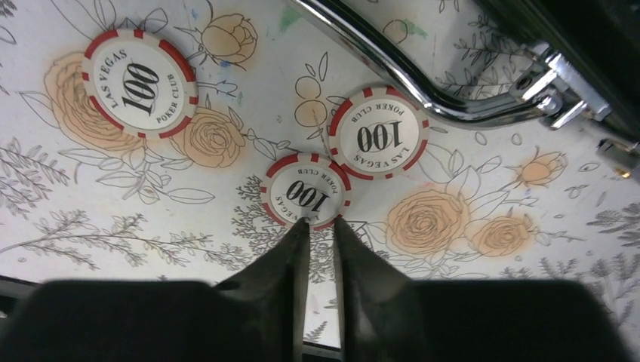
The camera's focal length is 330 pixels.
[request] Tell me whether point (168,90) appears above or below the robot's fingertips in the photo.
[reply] above
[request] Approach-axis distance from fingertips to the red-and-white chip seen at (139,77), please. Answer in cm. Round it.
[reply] 2 centimetres
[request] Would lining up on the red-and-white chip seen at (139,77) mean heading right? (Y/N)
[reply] N
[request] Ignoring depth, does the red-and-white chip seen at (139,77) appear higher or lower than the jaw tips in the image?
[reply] higher
